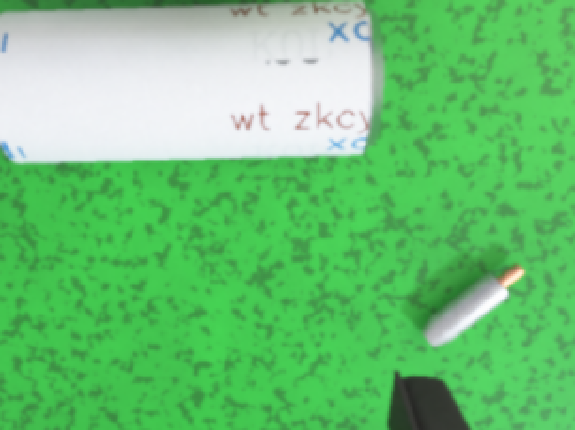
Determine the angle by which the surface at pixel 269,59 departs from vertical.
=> 75°.
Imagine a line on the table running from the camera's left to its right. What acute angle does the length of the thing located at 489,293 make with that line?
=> 40°.
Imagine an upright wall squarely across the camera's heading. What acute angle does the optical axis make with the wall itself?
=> 11°.
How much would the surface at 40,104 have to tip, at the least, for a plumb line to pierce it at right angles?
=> 11°.
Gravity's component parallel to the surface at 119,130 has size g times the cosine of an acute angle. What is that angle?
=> 56°.
